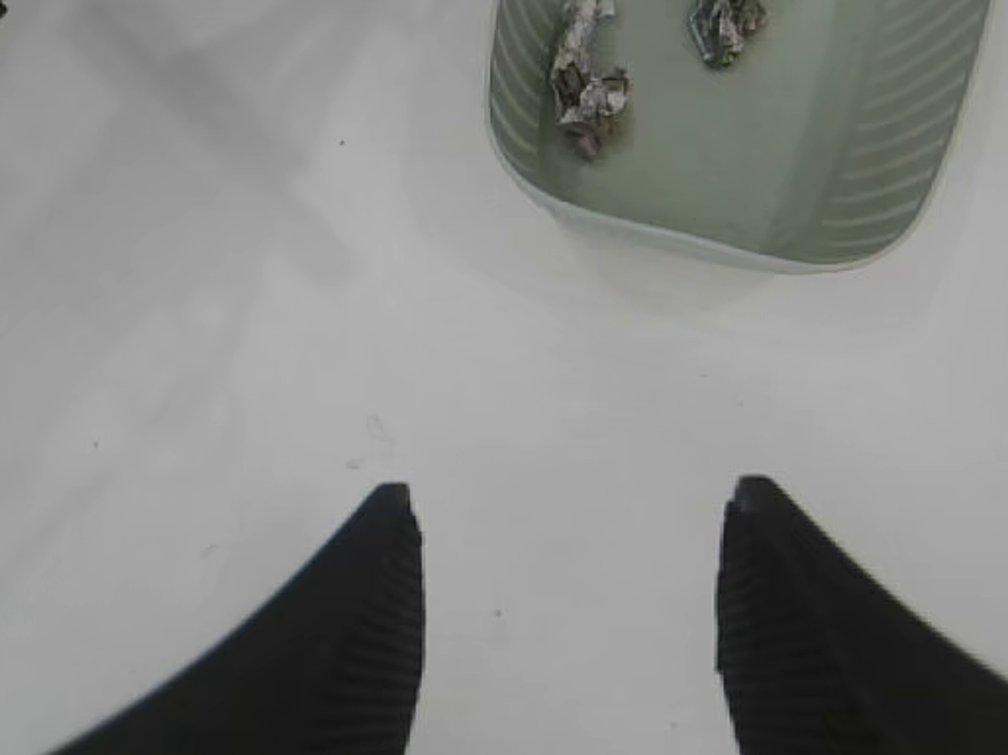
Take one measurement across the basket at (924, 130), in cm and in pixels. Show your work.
Physical size ≈ 15.7 cm
Opposite edges: (491, 68), (971, 68)
Apparent size = 971 - 491 = 480 px
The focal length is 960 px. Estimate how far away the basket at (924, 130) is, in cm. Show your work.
Distance = focal length * physical size / apparent size = 960 * 15.7 / 480 = 31.4 cm
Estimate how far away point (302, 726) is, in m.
0.071
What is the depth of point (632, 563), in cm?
38.5
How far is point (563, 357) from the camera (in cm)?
39.3
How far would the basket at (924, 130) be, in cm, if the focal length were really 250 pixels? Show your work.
Distance = focal length * physical size / apparent size = 250 * 15.7 / 480 = 8.2 cm
